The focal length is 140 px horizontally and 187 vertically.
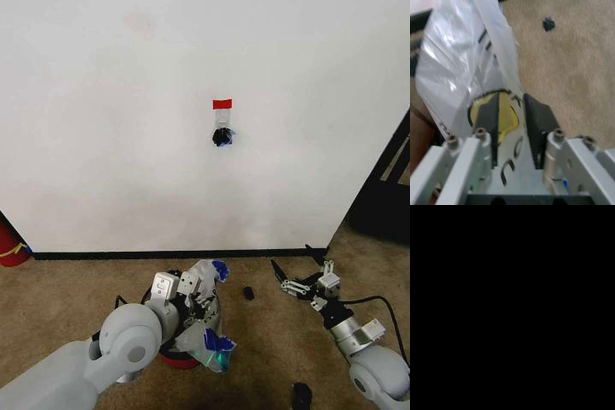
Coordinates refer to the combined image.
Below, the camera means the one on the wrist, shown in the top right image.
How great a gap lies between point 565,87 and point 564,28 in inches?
8.08

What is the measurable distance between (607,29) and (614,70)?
0.160 metres

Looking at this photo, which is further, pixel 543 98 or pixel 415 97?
pixel 543 98

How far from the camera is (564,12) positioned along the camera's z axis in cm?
63.4

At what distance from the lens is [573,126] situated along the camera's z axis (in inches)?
19.97

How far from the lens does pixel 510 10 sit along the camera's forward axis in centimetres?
56.6

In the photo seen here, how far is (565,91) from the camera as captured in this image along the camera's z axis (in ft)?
1.753

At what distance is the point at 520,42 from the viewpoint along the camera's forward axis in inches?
21.27

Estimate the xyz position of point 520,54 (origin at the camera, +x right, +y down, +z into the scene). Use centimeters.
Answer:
(2.9, -13.6, 52.8)

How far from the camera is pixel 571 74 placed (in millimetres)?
560

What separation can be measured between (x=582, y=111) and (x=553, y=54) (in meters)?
0.194

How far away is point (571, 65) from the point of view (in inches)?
22.43

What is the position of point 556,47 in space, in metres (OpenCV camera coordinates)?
(0.175, -0.167, 0.574)

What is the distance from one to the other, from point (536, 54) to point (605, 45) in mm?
334

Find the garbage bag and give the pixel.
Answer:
(466,72)

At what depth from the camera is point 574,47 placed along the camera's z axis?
1.952ft

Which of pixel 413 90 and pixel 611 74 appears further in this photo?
pixel 611 74
